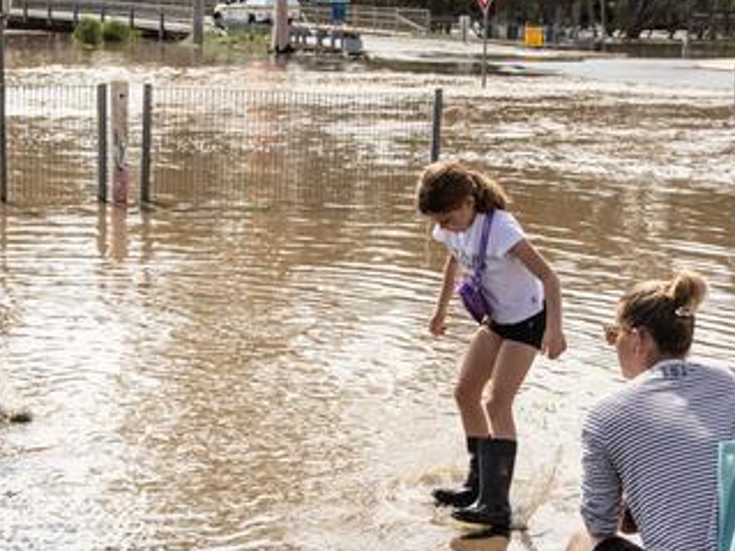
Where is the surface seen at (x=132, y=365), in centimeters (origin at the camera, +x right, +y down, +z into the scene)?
(-136, 52, 919)

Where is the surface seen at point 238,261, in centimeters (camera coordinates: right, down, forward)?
(-105, -11, 1300)

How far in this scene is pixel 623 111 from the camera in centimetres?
3134

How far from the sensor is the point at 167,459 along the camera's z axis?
7422 mm

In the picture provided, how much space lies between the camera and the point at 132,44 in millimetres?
58474

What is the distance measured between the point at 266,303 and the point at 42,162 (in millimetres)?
8956

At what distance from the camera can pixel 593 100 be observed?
34.7m

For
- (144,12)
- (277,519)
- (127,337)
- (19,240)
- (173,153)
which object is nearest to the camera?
(277,519)

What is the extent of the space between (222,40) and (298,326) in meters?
51.7

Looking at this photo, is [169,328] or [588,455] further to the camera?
[169,328]

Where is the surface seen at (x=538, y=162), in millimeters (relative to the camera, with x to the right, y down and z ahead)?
(2254, -1498, 21569)

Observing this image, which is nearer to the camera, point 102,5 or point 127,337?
point 127,337

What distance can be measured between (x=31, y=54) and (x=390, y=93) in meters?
21.7

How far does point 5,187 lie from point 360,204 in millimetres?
3664

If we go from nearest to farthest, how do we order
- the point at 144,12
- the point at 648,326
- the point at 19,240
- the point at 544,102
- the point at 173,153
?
1. the point at 648,326
2. the point at 19,240
3. the point at 173,153
4. the point at 544,102
5. the point at 144,12

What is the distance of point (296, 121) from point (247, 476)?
761 inches

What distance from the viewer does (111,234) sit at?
14.2m

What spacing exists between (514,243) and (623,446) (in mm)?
1922

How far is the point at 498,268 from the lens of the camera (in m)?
6.43

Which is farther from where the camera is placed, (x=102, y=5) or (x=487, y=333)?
(x=102, y=5)

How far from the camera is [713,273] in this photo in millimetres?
13143

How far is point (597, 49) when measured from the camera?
73.3 meters

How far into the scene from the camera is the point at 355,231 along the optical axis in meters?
14.9
